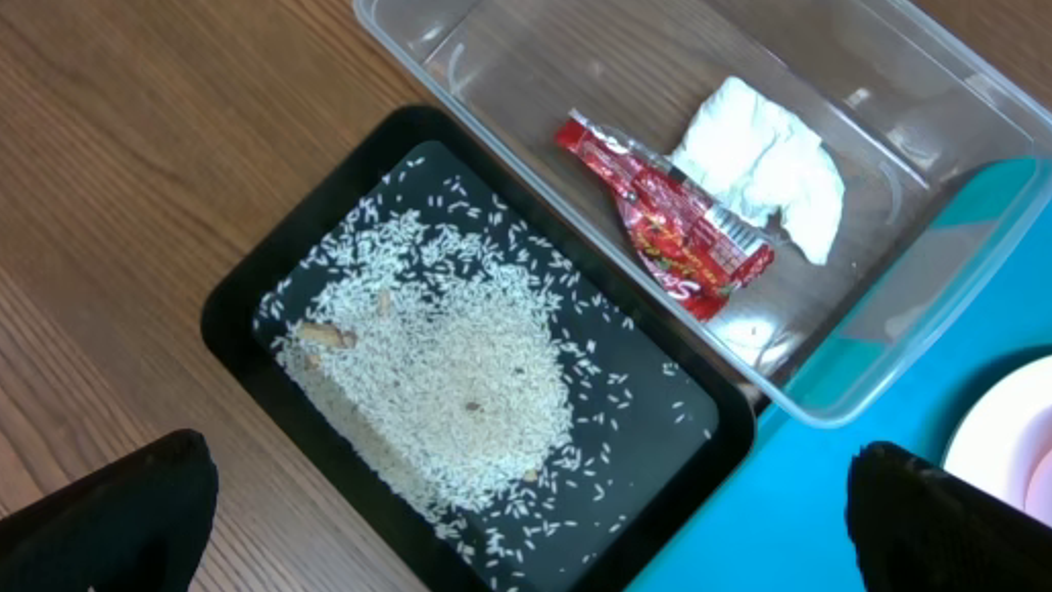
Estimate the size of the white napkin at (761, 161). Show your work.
Actual size ≈ 9.8 cm
Edge pixels: (695, 118), (841, 213)
Size in the image = sqrt((841 - 695)^2 + (213 - 118)^2) = 174 px
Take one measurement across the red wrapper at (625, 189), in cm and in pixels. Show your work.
Actual size ≈ 13.1 cm
Edge pixels: (558, 133), (740, 285)
Size in the image = sqrt((740 - 558)^2 + (285 - 133)^2) = 237 px
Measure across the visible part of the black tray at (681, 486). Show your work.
Actual size ≈ 28.5 cm
Edge pixels: (302, 202), (650, 556)
Size in the image = sqrt((650 - 302)^2 + (556 - 202)^2) = 496 px
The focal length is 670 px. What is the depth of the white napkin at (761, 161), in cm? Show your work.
Distance from the camera = focal length * actual size / size in the image = 670 * 9.8 / 174 = 37.7 cm
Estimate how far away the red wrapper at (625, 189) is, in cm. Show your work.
Distance from the camera = focal length * actual size / size in the image = 670 * 13.1 / 237 = 37.0 cm
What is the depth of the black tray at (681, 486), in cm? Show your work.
Distance from the camera = focal length * actual size / size in the image = 670 * 28.5 / 496 = 38.5 cm
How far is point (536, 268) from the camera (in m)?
0.404
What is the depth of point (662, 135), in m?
0.414
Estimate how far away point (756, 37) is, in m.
0.416
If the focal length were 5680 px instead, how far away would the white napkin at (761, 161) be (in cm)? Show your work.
Distance from the camera = focal length * actual size / size in the image = 5680 * 9.8 / 174 = 319.9 cm
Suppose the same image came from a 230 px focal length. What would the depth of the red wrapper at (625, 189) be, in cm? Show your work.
Distance from the camera = focal length * actual size / size in the image = 230 * 13.1 / 237 = 12.7 cm
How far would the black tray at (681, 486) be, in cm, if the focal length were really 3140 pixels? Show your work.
Distance from the camera = focal length * actual size / size in the image = 3140 * 28.5 / 496 = 180.4 cm
